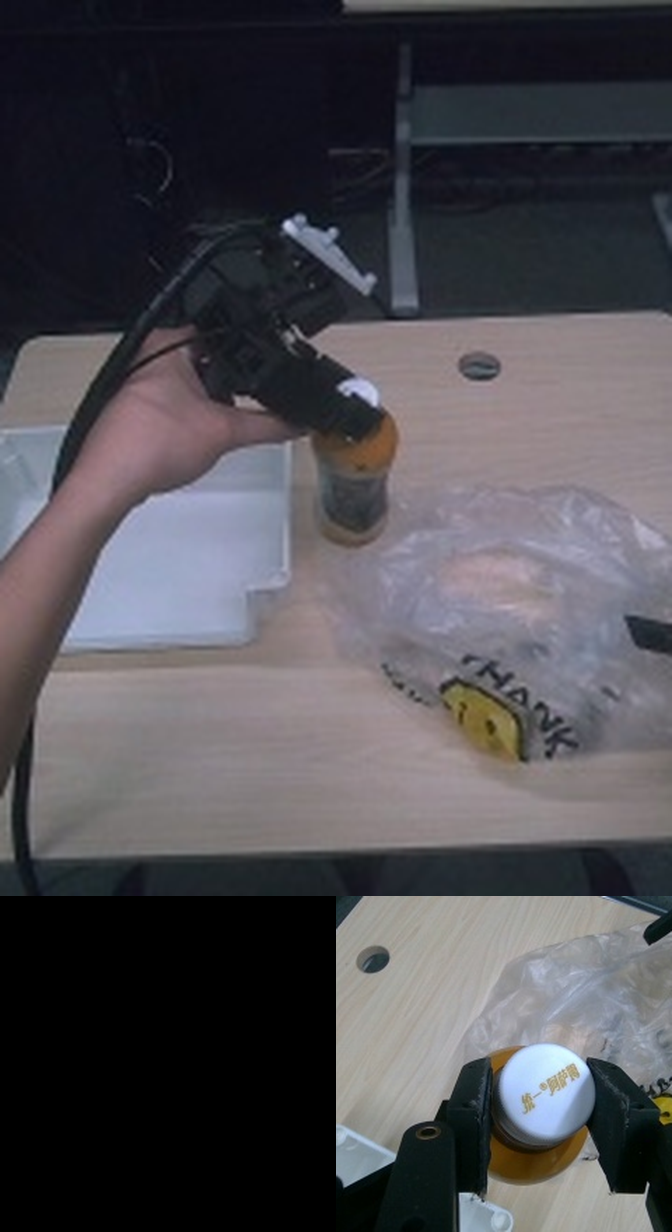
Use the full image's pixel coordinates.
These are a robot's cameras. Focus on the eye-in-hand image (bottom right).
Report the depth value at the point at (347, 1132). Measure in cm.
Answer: 29
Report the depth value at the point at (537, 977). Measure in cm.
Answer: 38
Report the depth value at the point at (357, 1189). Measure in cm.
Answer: 6
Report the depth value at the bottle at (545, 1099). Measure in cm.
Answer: 9
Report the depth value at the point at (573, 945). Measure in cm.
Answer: 39
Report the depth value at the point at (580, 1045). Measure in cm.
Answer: 39
